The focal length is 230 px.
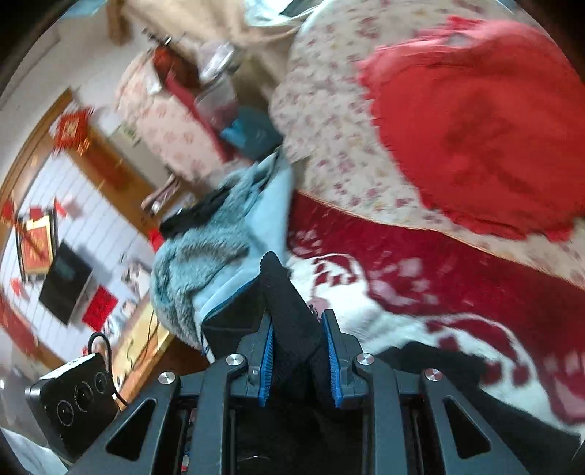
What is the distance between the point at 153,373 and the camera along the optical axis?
1.911ft

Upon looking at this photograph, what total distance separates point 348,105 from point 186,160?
1.257 meters

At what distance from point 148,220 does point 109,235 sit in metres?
0.515

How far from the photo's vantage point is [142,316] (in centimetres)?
104.6

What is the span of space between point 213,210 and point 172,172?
4.085 feet

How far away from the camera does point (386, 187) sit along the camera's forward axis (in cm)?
46.1

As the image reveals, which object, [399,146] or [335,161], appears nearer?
[399,146]

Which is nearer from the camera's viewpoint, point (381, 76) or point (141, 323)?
point (381, 76)

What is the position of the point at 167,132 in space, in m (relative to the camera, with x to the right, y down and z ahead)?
(-0.835, -0.830, 1.136)

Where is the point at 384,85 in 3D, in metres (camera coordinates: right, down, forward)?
(0.132, -0.255, 0.239)

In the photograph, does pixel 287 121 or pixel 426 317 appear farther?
pixel 287 121

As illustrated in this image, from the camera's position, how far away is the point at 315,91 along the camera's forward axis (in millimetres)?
525

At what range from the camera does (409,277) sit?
9.80 inches

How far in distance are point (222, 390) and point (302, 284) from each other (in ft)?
1.081

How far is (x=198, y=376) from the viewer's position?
0.070m

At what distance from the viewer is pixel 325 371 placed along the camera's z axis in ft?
0.269

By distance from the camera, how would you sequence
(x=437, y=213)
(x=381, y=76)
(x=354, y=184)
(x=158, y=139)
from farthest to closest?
(x=158, y=139), (x=354, y=184), (x=437, y=213), (x=381, y=76)

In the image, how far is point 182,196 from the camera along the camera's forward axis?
1.375m

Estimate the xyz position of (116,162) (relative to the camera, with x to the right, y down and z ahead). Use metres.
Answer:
(-1.436, -0.786, 1.271)

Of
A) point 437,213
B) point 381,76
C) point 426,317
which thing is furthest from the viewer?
point 437,213

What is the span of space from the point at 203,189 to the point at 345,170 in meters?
1.227

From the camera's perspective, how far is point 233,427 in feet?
0.168

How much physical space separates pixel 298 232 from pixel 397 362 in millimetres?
372
